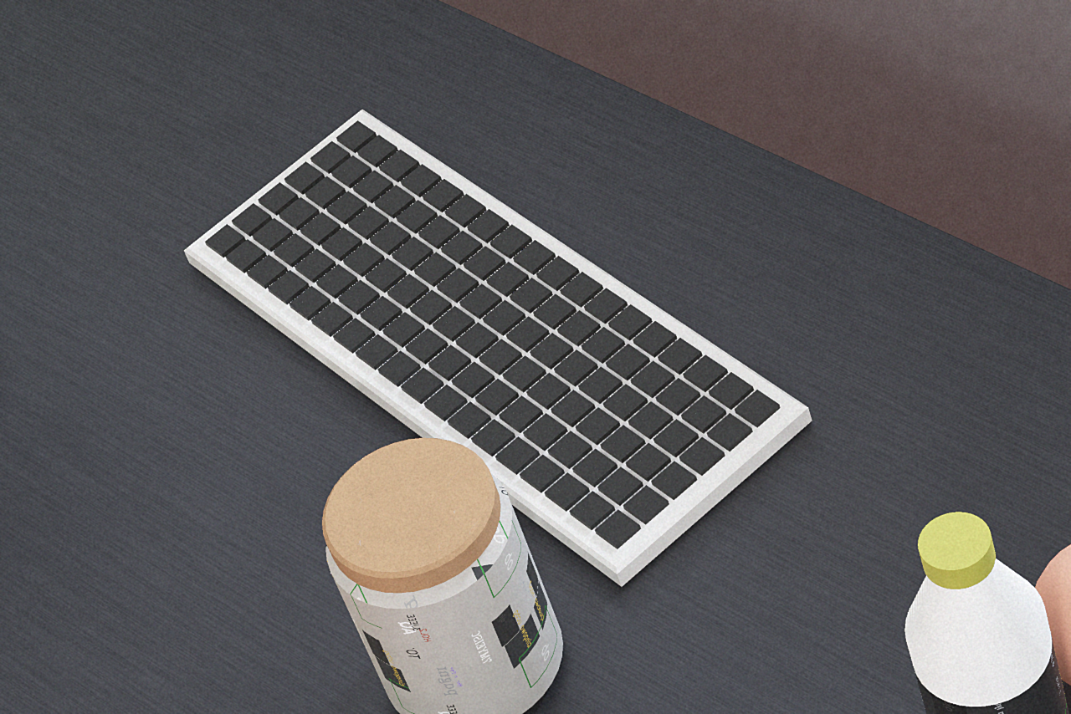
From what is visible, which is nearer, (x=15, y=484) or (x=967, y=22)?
(x=15, y=484)

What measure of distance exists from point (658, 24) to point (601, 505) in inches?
31.39

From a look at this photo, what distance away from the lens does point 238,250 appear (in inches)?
75.67

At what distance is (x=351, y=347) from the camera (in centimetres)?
185.4

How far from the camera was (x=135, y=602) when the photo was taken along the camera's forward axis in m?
1.797

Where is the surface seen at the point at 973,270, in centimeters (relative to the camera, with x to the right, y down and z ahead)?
(22.1, -4.4, 180.8)

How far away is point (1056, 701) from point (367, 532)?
0.321 m

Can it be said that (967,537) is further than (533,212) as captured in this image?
No

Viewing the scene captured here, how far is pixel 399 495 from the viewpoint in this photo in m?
1.632

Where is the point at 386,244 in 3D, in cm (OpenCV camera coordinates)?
(-7.9, -6.0, 189.8)

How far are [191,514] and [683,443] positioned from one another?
0.261 m

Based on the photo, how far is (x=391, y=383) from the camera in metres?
1.834

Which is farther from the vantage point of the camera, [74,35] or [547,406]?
[74,35]

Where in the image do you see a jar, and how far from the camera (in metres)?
[441, 581], 1.607 metres

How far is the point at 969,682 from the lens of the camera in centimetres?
148.4

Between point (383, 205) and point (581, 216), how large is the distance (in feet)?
0.353

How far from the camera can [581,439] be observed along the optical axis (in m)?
1.773

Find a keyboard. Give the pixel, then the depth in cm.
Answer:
(499, 344), 183.0 cm

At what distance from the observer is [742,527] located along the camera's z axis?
1.734 metres
